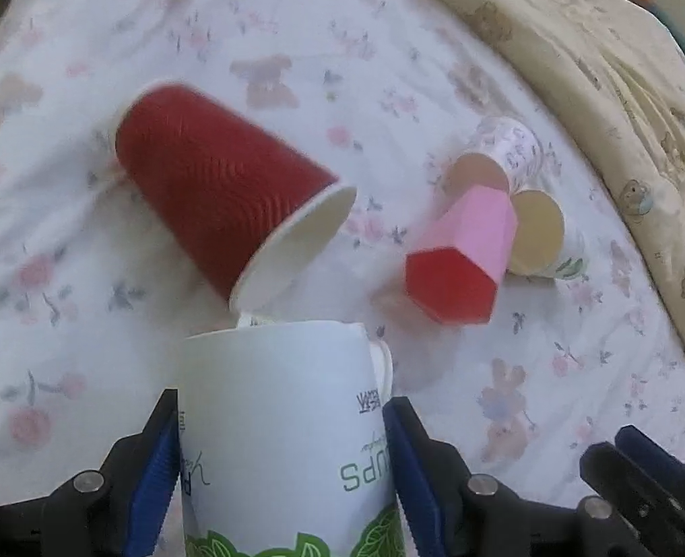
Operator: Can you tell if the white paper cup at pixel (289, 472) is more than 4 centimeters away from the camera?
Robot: yes
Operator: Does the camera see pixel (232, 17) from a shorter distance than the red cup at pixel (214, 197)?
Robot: no
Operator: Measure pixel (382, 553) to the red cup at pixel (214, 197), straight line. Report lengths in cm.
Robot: The direct distance between pixel (382, 553) and the red cup at pixel (214, 197) works out to 15.3 centimeters.
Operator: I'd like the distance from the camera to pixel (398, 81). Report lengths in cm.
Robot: Pixel (398, 81) is at a depth of 37.0 centimeters.
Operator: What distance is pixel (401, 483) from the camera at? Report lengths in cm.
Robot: The scene depth at pixel (401, 483) is 9.3 centimeters.
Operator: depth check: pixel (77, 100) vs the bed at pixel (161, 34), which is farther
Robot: For pixel (77, 100) versus the bed at pixel (161, 34), the deeper object is the bed at pixel (161, 34).
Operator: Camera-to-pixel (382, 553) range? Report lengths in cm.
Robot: Seen from the camera, pixel (382, 553) lies at a depth of 8.3 centimeters.
